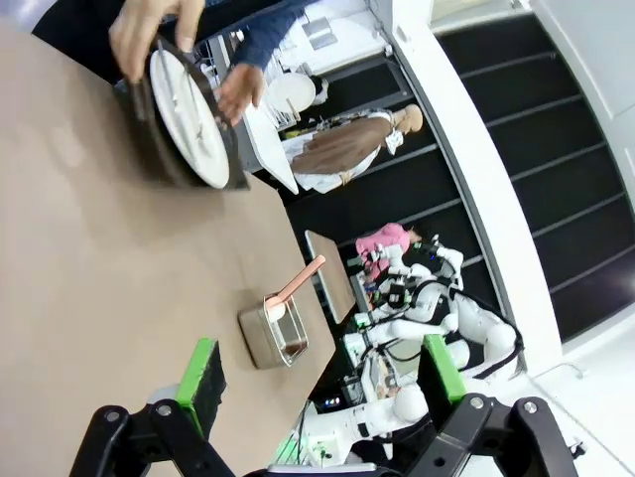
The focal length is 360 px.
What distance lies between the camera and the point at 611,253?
152.49 inches

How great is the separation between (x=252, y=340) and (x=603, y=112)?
5.72m

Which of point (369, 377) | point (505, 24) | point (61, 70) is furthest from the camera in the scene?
point (505, 24)

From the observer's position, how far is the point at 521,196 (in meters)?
4.24

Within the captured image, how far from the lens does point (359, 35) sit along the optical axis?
4.63m

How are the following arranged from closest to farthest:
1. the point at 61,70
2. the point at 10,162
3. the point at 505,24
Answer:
the point at 10,162 < the point at 61,70 < the point at 505,24

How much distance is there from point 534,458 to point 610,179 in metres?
5.79

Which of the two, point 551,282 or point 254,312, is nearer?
point 254,312

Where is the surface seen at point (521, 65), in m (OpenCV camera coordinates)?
(3.071, -2.678, 4.340)

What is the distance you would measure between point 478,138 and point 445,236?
141.7 centimetres

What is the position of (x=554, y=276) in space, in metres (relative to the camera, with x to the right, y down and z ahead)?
(3.155, 0.436, 4.067)

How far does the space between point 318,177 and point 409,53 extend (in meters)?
3.62

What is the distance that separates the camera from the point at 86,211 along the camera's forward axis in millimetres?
325

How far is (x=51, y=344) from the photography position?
0.23 meters

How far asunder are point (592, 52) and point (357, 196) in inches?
162.14

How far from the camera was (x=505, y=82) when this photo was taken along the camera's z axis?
438.3 centimetres

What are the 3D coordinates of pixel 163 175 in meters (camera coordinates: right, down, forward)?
(-0.236, -0.105, 0.516)

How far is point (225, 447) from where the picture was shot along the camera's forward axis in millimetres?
394

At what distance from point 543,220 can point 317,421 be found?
174.58 inches

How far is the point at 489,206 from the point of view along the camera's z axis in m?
4.32

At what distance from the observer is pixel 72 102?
0.34 m

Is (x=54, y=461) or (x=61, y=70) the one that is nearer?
(x=54, y=461)

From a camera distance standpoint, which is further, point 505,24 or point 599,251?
point 505,24
